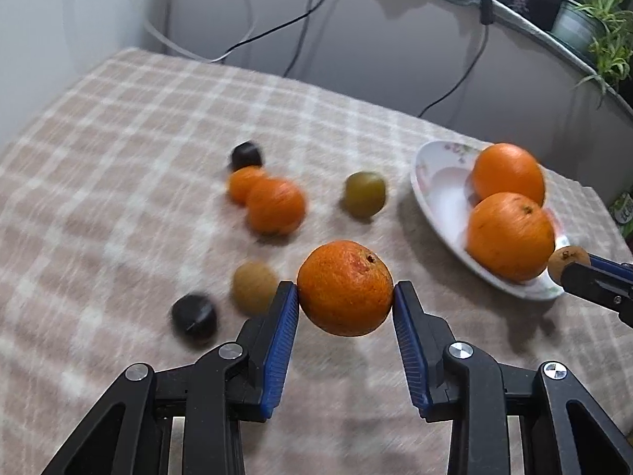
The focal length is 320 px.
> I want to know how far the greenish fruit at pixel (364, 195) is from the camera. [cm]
22.2 cm
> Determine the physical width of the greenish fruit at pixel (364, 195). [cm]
3.2 cm
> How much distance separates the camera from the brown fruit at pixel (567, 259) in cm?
15.6 cm
